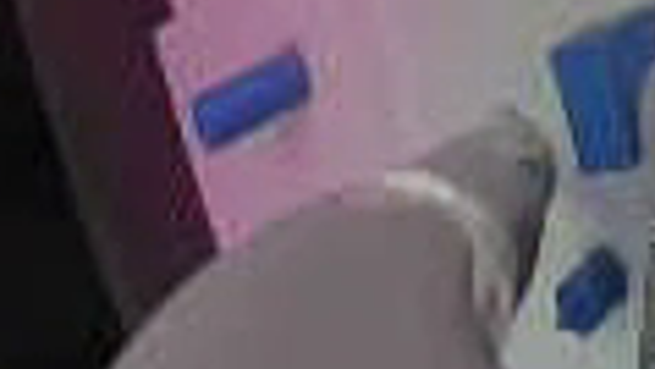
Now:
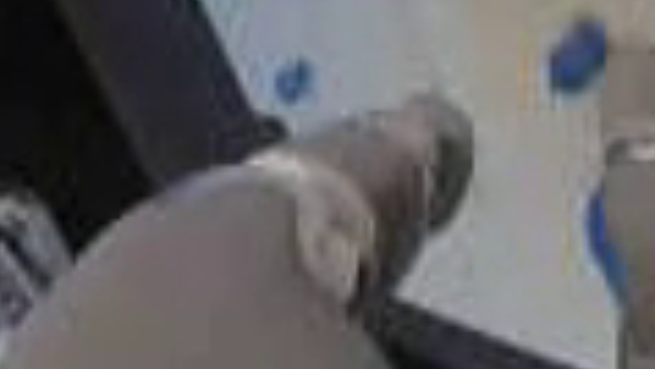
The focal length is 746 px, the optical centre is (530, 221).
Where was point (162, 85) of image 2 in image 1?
[141, 232]
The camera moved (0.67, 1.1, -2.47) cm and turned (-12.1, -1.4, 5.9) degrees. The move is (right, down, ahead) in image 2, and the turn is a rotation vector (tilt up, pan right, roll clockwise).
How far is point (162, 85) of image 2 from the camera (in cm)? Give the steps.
In image 1: (141, 232)
Lens distortion: too large to triangulate
Estimated depth ≈ 46.7 cm
